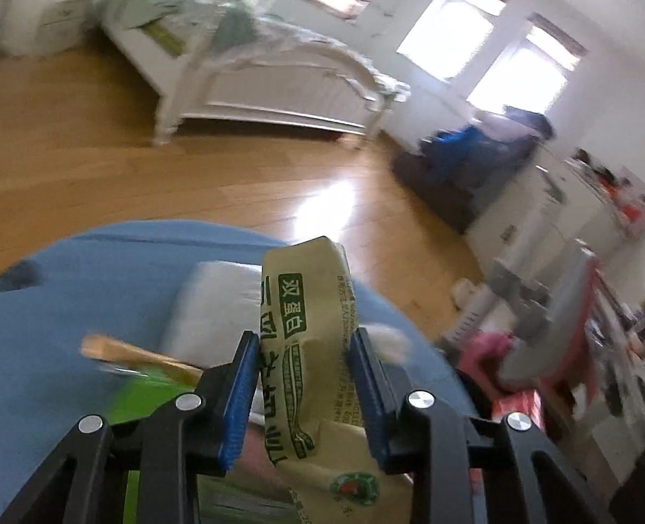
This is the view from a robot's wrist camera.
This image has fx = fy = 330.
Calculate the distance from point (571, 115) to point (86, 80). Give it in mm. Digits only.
3883
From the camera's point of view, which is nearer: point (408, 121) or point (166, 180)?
point (166, 180)
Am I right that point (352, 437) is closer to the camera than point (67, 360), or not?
Yes.
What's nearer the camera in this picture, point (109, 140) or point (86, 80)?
point (109, 140)
